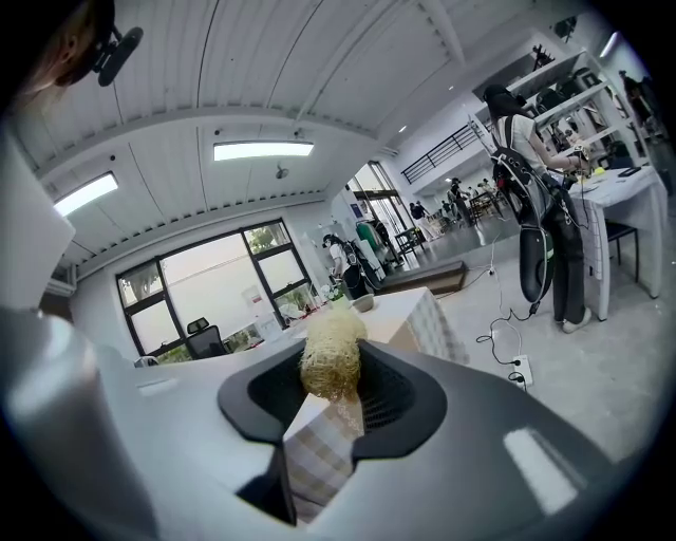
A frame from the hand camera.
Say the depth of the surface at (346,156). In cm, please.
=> Around 280.2 centimeters.
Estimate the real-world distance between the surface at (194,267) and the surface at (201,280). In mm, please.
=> Around 260 millimeters.
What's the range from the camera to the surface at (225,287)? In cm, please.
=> Around 247.9 centimeters.
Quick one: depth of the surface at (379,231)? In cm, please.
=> Around 391.8 centimeters.
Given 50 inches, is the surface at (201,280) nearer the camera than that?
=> No.
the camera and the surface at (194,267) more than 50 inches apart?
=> Yes.
